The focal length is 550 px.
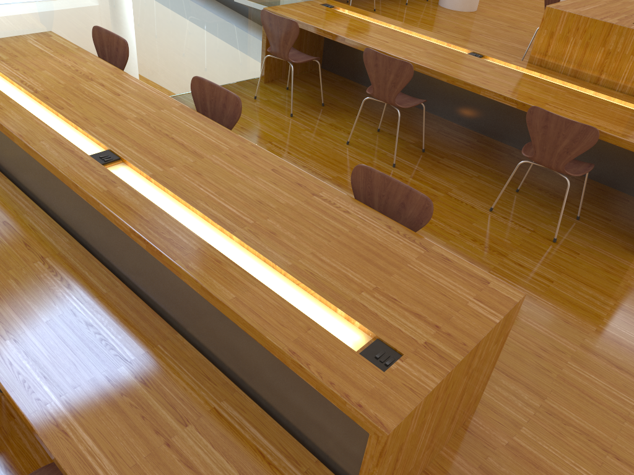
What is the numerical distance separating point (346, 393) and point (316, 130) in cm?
289

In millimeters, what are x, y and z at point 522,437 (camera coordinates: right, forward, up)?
(768, 2055, -750)

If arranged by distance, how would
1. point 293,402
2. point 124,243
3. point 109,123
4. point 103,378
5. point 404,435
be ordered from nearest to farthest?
point 404,435 → point 293,402 → point 103,378 → point 124,243 → point 109,123

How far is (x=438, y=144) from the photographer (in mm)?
4044

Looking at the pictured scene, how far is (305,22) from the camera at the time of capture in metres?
4.12

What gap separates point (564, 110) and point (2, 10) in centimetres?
332

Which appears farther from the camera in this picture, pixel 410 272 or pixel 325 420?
pixel 410 272

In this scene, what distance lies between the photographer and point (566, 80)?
3.62m

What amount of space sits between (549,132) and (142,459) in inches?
99.0

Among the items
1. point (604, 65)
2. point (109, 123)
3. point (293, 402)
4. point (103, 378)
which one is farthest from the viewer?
point (604, 65)

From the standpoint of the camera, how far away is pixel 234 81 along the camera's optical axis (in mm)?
4605

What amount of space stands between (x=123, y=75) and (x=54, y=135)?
749 mm

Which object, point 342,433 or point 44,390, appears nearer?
point 342,433

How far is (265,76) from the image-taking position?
4643 millimetres

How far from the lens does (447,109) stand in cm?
439

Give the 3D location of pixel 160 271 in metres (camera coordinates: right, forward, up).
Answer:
(-0.53, 1.86, -0.11)

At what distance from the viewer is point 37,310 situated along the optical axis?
1.93 metres

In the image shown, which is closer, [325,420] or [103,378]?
[325,420]

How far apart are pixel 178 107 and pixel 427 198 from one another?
4.43ft

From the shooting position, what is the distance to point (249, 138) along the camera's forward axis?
382 centimetres

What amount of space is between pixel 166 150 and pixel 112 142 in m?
0.23

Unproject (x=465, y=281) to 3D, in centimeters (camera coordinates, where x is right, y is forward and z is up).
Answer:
(49, 181, -14)

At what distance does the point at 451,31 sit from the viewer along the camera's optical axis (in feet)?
17.1
